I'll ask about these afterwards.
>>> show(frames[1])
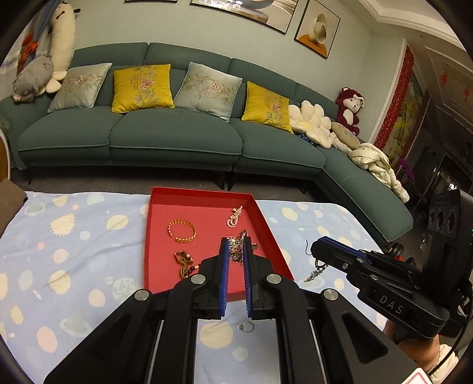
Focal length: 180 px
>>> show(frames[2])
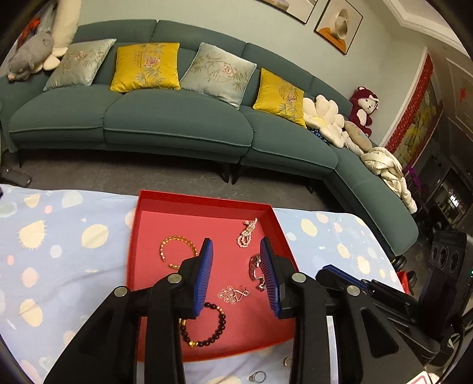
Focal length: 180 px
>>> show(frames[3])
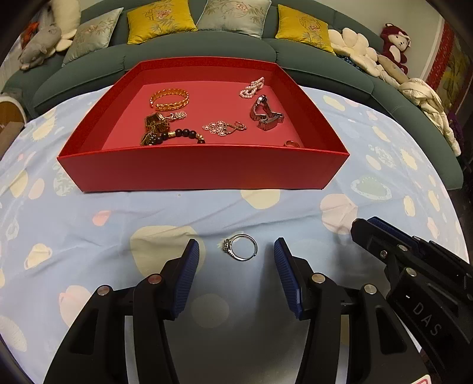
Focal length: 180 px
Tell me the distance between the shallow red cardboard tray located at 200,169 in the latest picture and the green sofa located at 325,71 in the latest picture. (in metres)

0.974 meters

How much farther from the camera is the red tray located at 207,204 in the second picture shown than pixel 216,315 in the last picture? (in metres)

0.212 meters

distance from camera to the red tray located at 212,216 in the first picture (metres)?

0.419 meters

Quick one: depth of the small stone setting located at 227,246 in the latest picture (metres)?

0.126 meters

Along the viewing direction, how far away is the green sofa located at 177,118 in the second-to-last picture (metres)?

0.701 meters

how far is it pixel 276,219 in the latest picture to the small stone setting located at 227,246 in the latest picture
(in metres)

0.046 meters

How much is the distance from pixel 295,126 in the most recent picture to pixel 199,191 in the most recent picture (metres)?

0.152 meters

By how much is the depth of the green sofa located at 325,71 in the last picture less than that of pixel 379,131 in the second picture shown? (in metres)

0.897 meters

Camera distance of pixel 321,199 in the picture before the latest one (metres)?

1.390 meters

